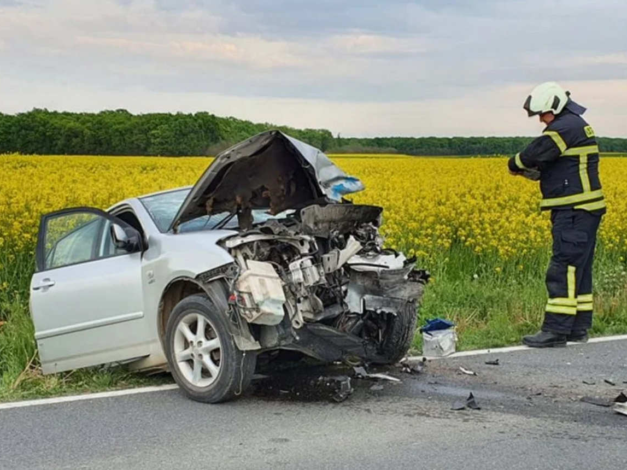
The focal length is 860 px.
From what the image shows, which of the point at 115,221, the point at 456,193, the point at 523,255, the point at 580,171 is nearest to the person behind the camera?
the point at 115,221

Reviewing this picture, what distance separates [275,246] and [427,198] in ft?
26.6

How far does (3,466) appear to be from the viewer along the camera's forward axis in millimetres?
4457

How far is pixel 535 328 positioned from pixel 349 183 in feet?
9.33

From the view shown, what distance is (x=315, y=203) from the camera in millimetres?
6352

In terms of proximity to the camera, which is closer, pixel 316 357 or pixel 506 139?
pixel 316 357

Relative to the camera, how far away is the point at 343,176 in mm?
6107

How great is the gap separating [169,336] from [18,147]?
2963 cm

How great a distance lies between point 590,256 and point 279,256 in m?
3.41

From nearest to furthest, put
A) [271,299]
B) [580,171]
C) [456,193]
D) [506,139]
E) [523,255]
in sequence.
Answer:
[271,299] < [580,171] < [523,255] < [456,193] < [506,139]

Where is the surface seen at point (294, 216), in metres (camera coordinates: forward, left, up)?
(5.94, 0.13, 0.13)

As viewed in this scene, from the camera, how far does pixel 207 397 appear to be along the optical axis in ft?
18.0

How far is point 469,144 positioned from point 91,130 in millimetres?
14510

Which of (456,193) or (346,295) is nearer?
(346,295)

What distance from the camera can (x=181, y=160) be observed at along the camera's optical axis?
28.5 metres

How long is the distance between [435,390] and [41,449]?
2.57 m

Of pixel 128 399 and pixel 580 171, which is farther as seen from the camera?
pixel 580 171

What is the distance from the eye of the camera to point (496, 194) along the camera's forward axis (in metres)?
15.1

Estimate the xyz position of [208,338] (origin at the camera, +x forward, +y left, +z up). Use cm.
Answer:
(559, 68, -67)

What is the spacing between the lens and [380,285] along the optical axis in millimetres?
5800

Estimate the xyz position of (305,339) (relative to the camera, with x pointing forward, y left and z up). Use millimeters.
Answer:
(5431, 52, -658)

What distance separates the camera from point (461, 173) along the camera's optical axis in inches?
770

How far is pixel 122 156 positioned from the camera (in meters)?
32.0
